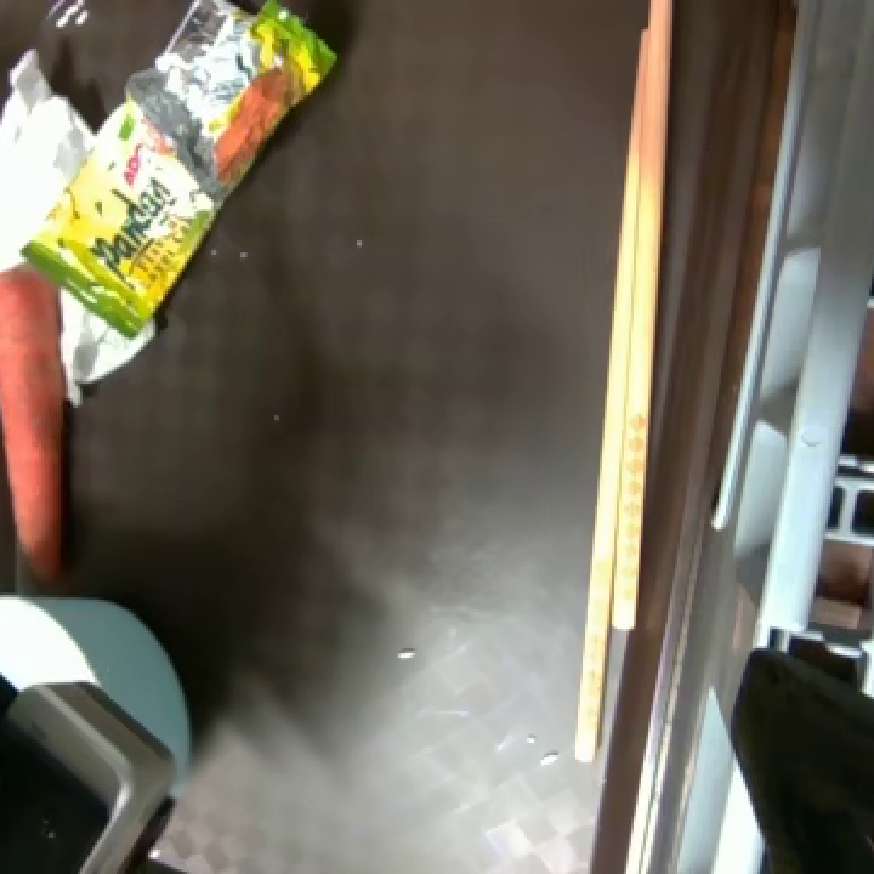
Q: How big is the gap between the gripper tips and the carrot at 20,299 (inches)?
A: Approximately 11in
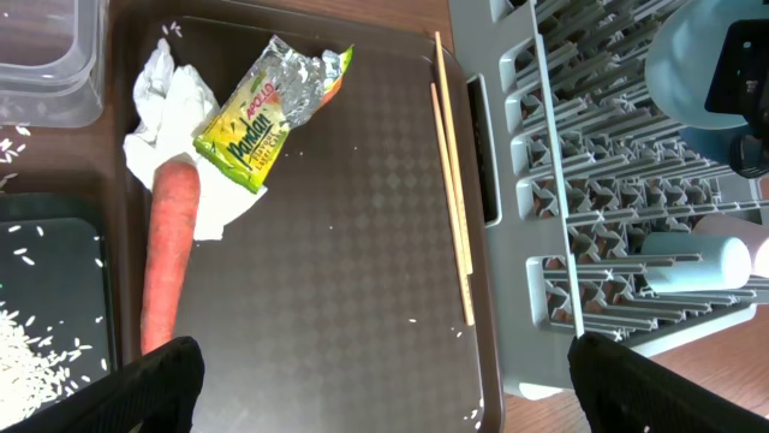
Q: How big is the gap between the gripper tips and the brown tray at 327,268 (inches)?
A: Approximately 9in
